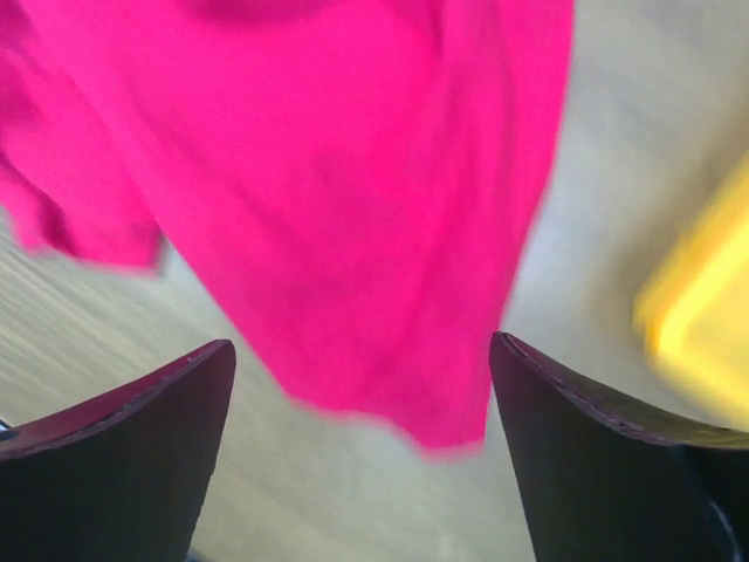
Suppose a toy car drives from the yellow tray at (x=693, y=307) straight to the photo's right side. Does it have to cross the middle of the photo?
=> No
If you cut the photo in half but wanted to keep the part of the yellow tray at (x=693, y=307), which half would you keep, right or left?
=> Right
